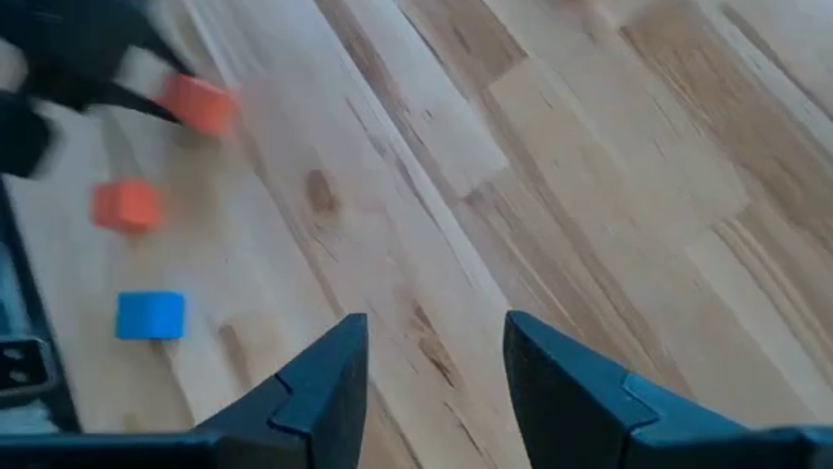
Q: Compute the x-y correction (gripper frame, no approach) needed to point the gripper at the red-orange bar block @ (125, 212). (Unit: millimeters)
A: left by 200; down by 39
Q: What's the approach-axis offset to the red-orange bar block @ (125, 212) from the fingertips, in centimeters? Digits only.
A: 23.1
